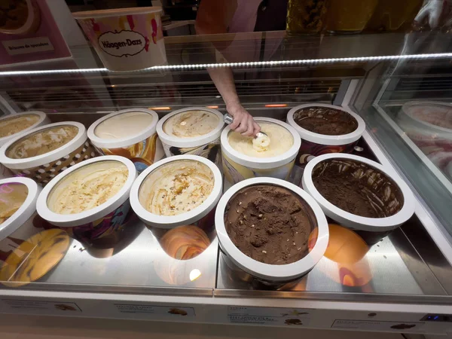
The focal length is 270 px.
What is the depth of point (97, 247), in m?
0.60
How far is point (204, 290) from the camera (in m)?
0.50
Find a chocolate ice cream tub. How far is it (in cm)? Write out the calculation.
Position in the image: (359, 193)
Edges: (306, 167), (408, 218)
Span in pixels = sqrt((408 - 306)**2 + (218 - 167)**2) = 114 px
Real span ~ 25.6 cm
Distance from the camera = focal length * real span / span in pixels = 270 * 25.6 / 114 = 60.6 cm
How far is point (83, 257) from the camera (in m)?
0.59
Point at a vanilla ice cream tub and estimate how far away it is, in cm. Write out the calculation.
Position in the image: (90, 198)
Edges: (49, 222), (135, 171)
Span in pixels = sqrt((135 - 49)**2 + (222 - 171)**2) = 100 px
Real span ~ 22.9 cm
Distance from the camera = focal length * real span / span in pixels = 270 * 22.9 / 100 = 61.8 cm
